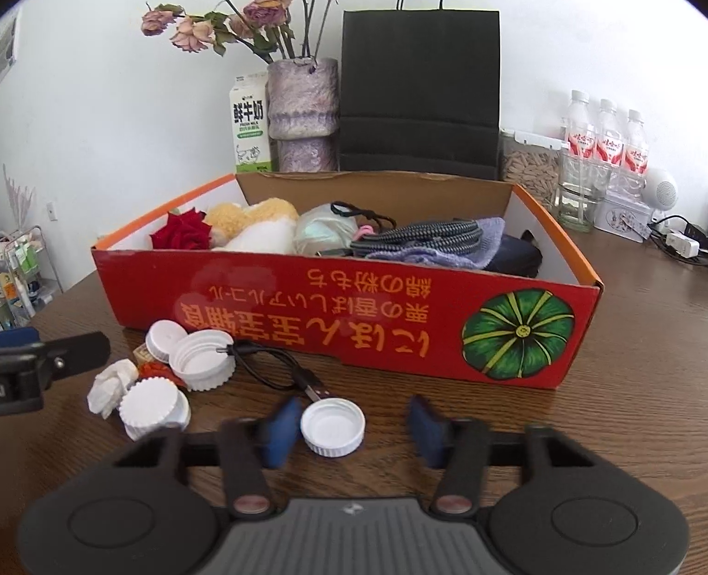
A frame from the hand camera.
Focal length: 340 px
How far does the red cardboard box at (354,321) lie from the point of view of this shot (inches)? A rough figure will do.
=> 7 inches
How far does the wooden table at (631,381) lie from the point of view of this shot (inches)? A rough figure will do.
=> 7 inches
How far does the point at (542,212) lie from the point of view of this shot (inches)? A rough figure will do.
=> 9 inches
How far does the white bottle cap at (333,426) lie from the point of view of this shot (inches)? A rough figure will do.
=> 6 inches
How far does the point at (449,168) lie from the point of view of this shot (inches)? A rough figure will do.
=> 20 inches
